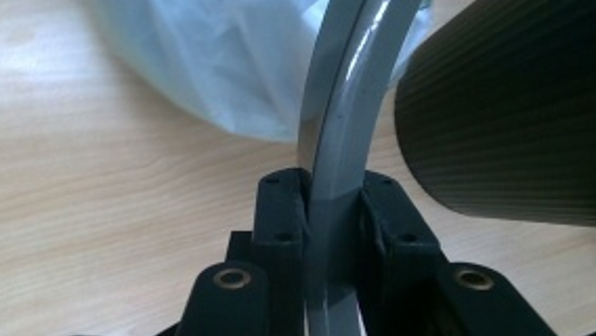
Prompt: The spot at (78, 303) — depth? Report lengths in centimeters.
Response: 34.3 centimeters

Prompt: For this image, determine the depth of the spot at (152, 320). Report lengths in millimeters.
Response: 357 millimeters

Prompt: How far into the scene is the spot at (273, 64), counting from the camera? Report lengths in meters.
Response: 0.242 meters

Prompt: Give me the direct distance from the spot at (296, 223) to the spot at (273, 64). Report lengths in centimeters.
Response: 17.2 centimeters

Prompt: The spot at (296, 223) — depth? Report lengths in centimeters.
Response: 8.3 centimeters

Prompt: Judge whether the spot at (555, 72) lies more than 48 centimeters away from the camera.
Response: nope

